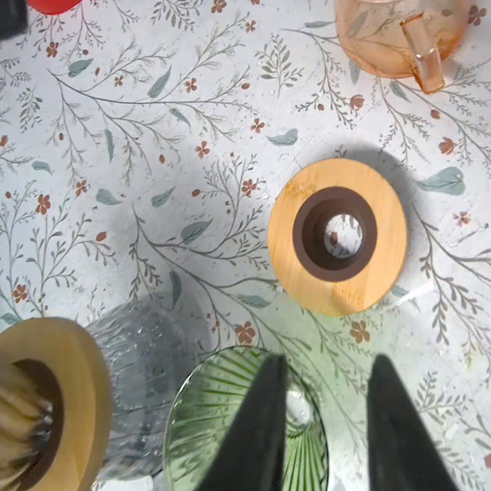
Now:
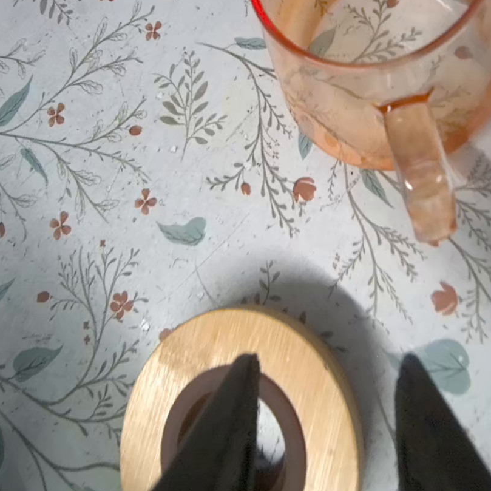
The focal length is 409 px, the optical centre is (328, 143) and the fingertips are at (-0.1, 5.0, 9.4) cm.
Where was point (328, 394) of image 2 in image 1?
[385, 191]
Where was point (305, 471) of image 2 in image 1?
[376, 235]
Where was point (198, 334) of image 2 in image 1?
[306, 176]
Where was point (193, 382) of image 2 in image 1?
[307, 201]
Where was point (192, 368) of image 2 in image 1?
[305, 194]
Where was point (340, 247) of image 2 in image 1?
[382, 129]
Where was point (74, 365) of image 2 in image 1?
[222, 227]
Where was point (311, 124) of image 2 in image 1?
[359, 61]
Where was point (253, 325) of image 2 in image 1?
[339, 165]
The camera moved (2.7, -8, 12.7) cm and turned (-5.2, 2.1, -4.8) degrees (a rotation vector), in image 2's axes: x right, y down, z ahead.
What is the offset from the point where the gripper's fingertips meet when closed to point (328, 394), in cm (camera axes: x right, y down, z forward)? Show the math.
In image 1: (385, 191)
Lens distortion: small
Without the rotation = (385, 191) rotated by (5.2, -2.1, 4.8) degrees = (367, 157)
Parallax in y = 157 - 394 = -237 px
Pixels from centre = 157 - 143 = 14 px
Depth = (focal length × move down - pixels from centre × move ahead) / parallax = (409 × (-8) - 14 × 12.7) / (-237) = (-3272 - 177.8) / (-237) = -3449.8 / (-237) = 14.6 cm
Right of the camera ≈ 0.0 cm
Down from the camera ≈ 8.4 cm
From the fingertips = (right, down, depth) - fingertips = (0.0, 8.4, 14.6) - (-0.1, 5.0, 9.4) = (0.1, 3.4, 5.2) cm
Would the fingertips close on that exact spot? no
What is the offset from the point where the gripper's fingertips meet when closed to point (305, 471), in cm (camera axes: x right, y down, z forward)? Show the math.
In image 1: (376, 235)
Lens distortion: small
Without the rotation = (376, 235) rotated by (5.2, -2.1, 4.8) degrees = (354, 199)
Parallax in y = 199 - 471 = -272 px
Pixels from centre = 199 - 143 = 56 px
Depth = (focal length × move down - pixels from centre × move ahead) / parallax = (409 × (-8) - 56 × 12.7) / (-272) = (-3272 - 711.2) / (-272) = -3983.2 / (-272) = 14.6 cm
Right of the camera ≈ -0.8 cm
Down from the camera ≈ 11.0 cm
From the fingertips = (right, down, depth) - fingertips = (-0.8, 11.0, 14.6) - (-0.1, 5.0, 9.4) = (-0.7, 6.0, 5.2) cm
Would the fingertips close on that exact spot? no
